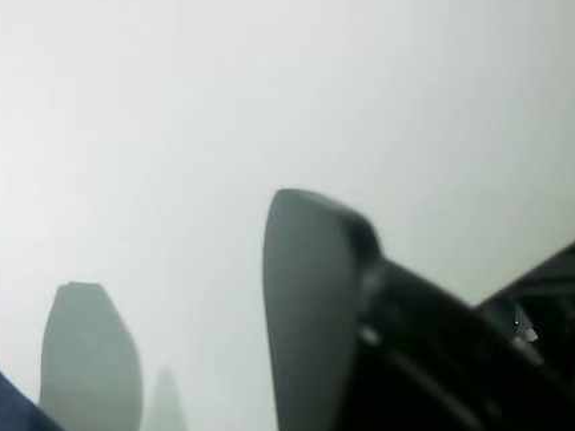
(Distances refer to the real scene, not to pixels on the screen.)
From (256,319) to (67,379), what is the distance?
4.6cm

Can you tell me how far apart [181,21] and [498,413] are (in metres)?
0.135

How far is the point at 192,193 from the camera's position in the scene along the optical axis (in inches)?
6.80

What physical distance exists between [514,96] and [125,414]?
0.396ft

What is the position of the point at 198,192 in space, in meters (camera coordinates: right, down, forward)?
(-0.022, -0.005, 0.173)

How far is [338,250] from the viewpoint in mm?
88

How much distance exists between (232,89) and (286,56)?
0.051 ft

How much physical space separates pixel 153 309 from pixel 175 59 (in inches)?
2.37

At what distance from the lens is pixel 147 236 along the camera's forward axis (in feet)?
0.555

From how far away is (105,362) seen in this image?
163 millimetres

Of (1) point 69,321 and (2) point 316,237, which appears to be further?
(1) point 69,321

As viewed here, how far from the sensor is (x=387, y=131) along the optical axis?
18.5 cm

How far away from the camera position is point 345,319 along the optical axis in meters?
0.085

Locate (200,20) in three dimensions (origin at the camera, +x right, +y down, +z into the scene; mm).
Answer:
(-22, -47, 180)

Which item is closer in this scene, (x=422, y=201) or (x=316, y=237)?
(x=316, y=237)

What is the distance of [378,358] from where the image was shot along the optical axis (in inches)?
3.14

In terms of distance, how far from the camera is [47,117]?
0.553ft

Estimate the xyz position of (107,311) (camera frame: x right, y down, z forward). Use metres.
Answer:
(-0.042, 0.022, 0.165)

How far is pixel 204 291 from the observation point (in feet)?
0.557

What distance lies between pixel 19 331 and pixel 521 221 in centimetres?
12.2

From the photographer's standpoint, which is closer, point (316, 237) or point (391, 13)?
point (316, 237)
